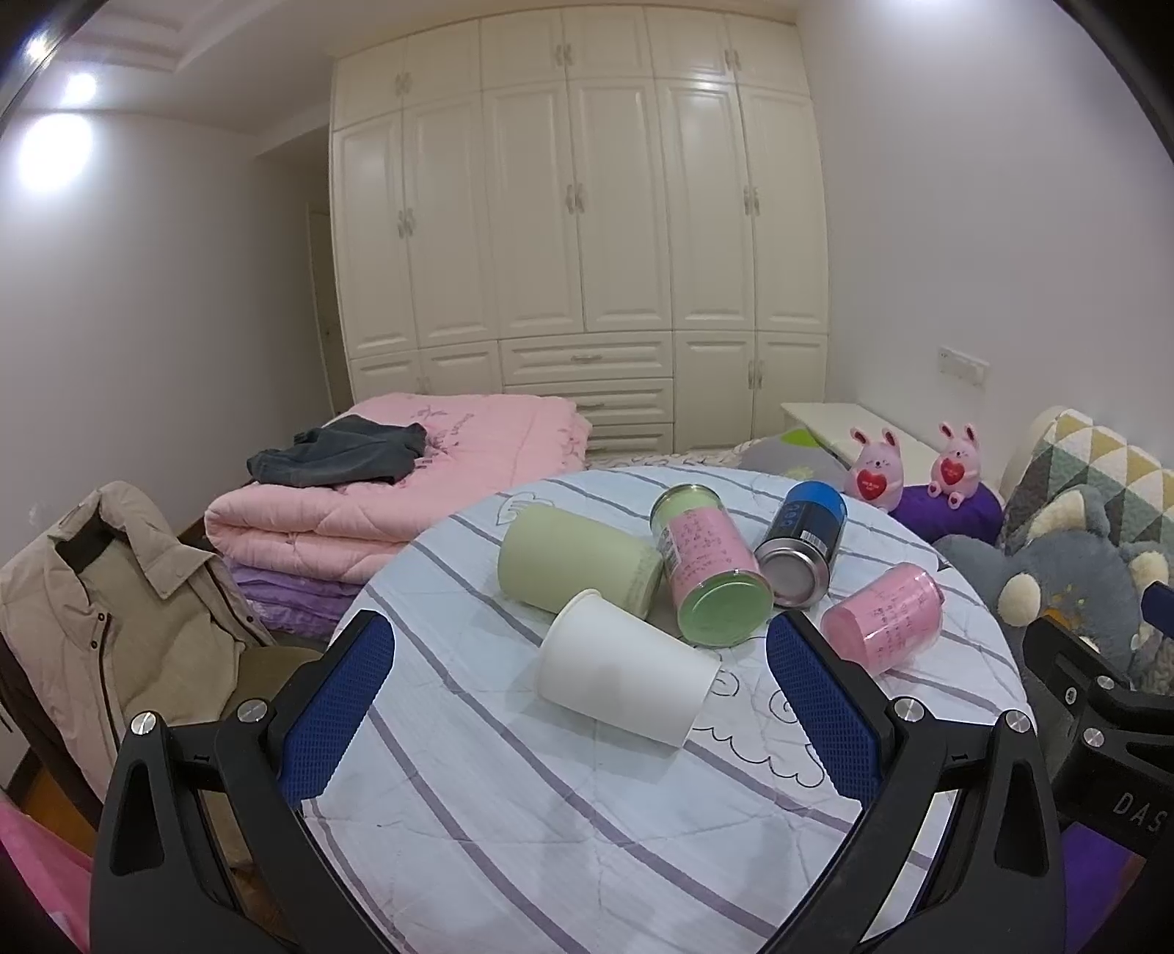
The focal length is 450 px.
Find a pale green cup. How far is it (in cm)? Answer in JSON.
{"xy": [556, 555], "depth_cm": 29.9}
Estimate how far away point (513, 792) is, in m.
0.189
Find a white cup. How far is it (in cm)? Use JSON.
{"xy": [605, 664], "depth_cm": 20.9}
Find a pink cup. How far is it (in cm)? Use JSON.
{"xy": [890, 621], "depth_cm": 21.0}
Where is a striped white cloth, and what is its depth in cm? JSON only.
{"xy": [483, 816], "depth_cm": 17.5}
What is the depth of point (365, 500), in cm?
87.6
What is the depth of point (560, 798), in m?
0.186
